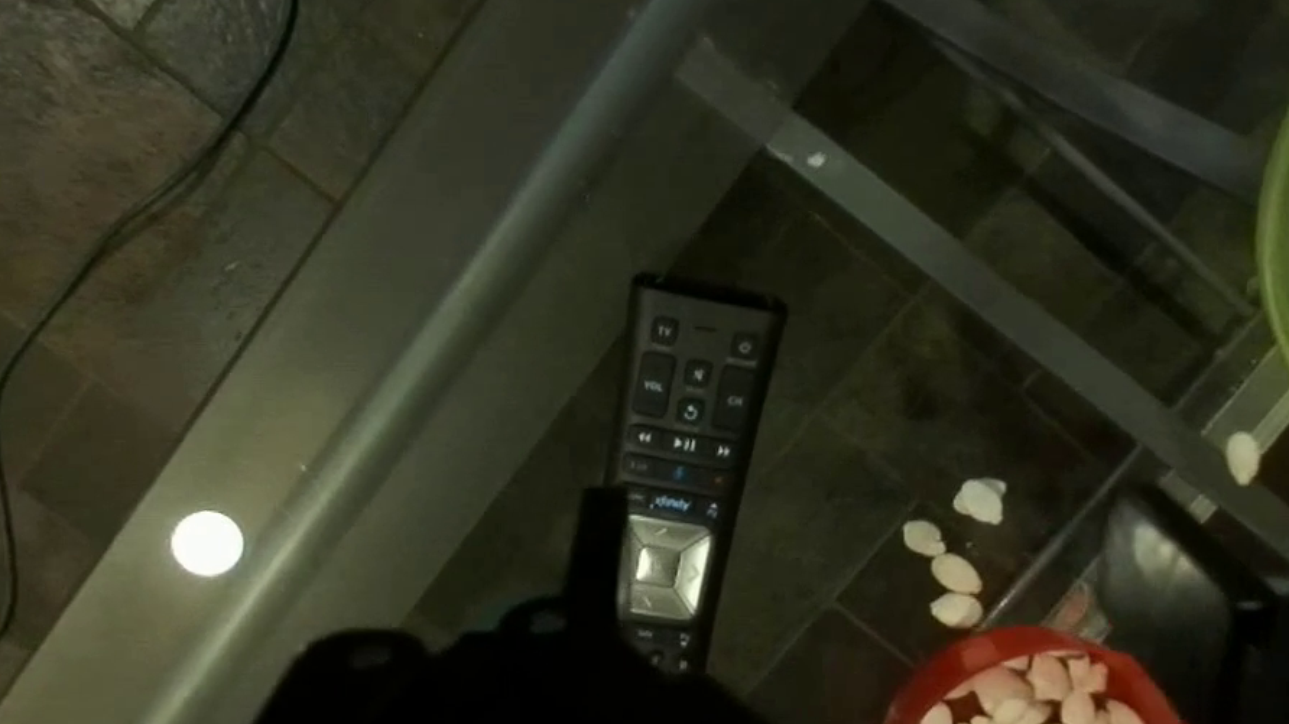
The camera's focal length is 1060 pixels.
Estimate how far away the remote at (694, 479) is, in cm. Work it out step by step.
Physical span ≈ 4.5 cm
Opposite edges: (611, 464), (743, 489)
Span in pixels = √((743 - 611)² + (489 - 464)²) = 134 px
Distance from the camera = focal length · physical span / span in pixels = 1060 · 4.5 / 134 = 35.6 cm
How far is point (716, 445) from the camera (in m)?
0.348
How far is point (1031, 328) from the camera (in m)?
0.385
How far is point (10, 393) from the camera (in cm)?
112.7
